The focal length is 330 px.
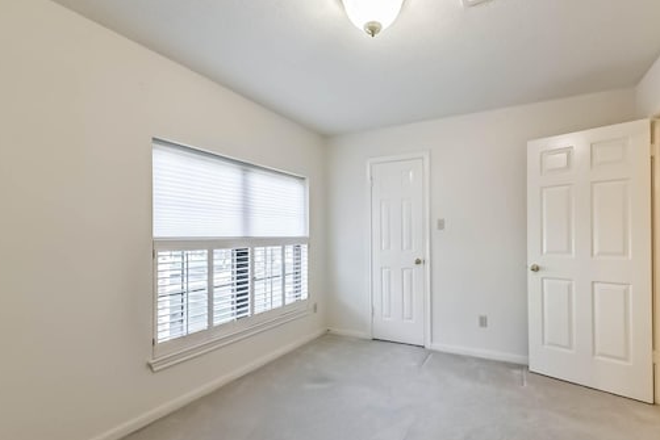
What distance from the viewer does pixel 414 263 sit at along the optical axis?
11.3ft

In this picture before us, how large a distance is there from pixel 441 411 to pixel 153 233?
7.43ft

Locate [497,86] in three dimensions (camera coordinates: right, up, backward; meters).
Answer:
(1.37, 1.08, -2.60)

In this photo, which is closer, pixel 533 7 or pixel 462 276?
pixel 533 7

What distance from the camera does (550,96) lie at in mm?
2747

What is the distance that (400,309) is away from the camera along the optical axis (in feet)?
11.5

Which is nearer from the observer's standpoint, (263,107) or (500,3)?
(500,3)

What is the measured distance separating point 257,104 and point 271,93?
271 mm

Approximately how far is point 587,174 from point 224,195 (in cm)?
292

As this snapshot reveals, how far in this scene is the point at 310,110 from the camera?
3250mm

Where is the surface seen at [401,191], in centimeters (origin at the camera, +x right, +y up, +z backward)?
(81, 31, -357)

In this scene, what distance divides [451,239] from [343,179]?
1.45 m

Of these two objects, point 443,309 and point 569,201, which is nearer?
point 569,201

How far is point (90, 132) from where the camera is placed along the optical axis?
2011 mm

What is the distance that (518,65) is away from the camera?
2.26m

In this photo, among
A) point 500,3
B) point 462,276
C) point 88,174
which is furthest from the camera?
point 462,276

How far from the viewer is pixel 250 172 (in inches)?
124

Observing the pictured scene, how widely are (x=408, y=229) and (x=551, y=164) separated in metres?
1.45

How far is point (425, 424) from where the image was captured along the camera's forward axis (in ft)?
6.40

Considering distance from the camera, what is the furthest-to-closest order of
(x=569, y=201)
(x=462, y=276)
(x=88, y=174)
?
(x=462, y=276) > (x=569, y=201) > (x=88, y=174)

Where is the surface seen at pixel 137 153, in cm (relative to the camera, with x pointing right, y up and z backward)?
(-120, 41, -222)

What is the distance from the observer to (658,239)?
6.92 ft

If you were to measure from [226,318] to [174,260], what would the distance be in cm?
66
